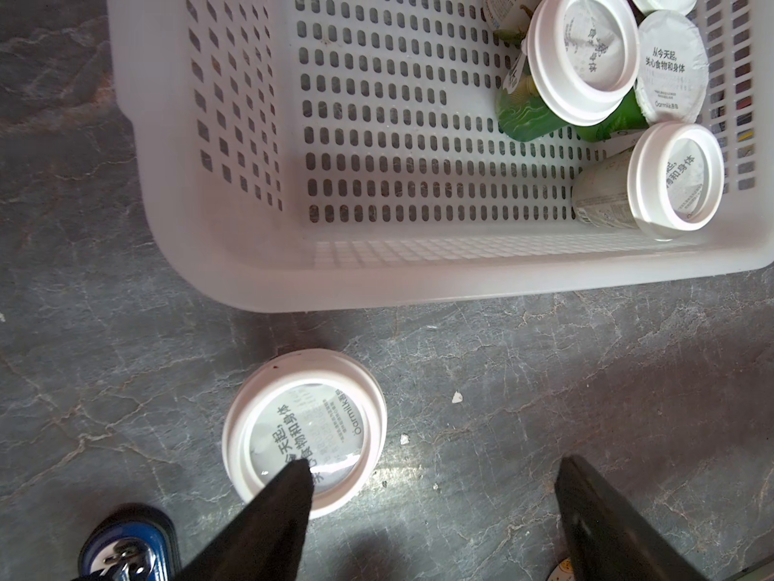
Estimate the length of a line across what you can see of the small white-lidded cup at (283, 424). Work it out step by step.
Real size ≈ 6.8 cm
Endpoints: (229, 410), (382, 450)
Size in the image = √((382 - 229)² + (450 - 410)²) = 158 px
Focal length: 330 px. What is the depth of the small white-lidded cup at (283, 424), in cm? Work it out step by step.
Distance = focal length × real size / size in the image = 330 × 6.8 / 158 = 14.2 cm
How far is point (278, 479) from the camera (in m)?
0.083
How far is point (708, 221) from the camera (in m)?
0.238
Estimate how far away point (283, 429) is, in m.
0.153
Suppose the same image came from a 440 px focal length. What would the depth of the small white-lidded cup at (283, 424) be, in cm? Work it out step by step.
Distance = focal length × real size / size in the image = 440 × 6.8 / 158 = 18.9 cm
